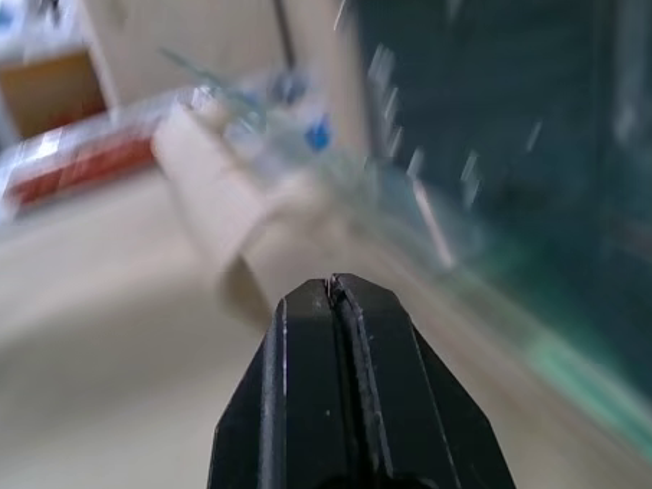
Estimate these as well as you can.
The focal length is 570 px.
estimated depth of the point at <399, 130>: 313 mm
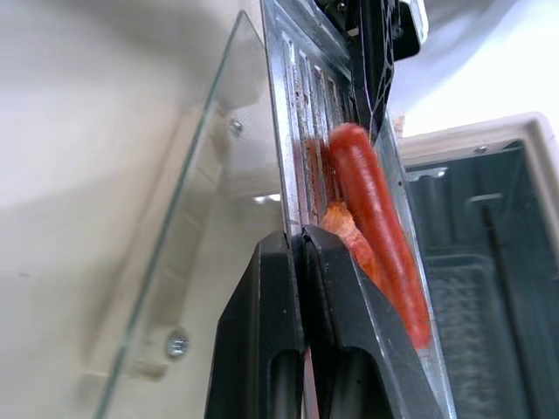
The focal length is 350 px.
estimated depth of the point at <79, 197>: 149 mm
